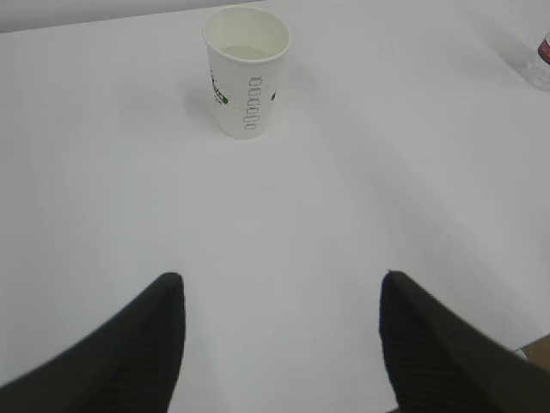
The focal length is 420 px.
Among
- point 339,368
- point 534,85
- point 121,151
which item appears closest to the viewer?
point 339,368

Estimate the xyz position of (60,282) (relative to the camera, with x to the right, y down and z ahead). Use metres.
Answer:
(-0.181, 0.076, 0.360)

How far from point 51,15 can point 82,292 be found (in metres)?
0.425

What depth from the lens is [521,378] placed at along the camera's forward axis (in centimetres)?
7.1

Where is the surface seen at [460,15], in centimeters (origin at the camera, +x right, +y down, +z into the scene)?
(29.4, -28.0, 67.7)

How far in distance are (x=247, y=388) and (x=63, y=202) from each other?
24.3cm

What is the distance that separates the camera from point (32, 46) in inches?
21.19

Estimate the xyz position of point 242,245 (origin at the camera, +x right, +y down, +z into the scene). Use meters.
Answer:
(-0.030, 0.050, 0.397)

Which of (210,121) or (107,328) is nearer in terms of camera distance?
(107,328)

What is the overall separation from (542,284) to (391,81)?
0.987 ft

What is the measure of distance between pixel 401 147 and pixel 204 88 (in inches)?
9.78

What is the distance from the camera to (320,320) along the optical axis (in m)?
0.361

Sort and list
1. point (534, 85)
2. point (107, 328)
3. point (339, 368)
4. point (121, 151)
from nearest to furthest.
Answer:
point (107, 328)
point (339, 368)
point (121, 151)
point (534, 85)

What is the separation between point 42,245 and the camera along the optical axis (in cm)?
37.8

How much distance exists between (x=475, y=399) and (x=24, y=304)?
368 millimetres

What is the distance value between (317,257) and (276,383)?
0.381 ft

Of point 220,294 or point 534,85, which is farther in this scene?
point 534,85

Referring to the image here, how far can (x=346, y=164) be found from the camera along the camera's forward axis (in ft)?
1.538

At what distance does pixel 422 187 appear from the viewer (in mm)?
460

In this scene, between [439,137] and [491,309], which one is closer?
[491,309]

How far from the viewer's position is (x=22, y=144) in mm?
444

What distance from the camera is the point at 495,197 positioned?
0.461 meters

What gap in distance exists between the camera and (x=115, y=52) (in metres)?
0.547
